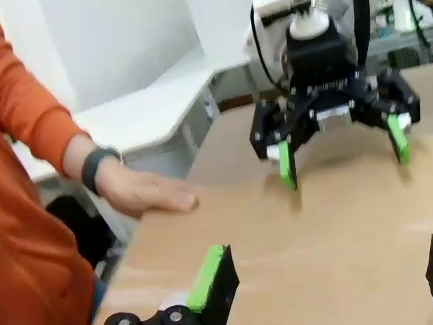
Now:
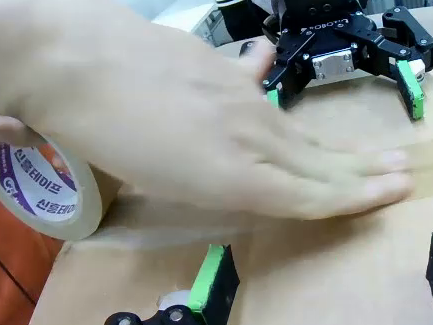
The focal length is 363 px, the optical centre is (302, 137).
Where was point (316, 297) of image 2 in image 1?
out of view
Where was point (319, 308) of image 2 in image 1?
out of view
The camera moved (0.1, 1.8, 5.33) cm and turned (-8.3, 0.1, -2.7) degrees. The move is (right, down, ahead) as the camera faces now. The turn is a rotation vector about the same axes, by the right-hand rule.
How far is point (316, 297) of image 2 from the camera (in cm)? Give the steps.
In image 1: out of view, so can't triangulate
Depth by eye ≈ 13.9 cm
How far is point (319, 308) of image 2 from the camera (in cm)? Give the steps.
In image 1: out of view, so can't triangulate
Depth by eye ≈ 13.5 cm
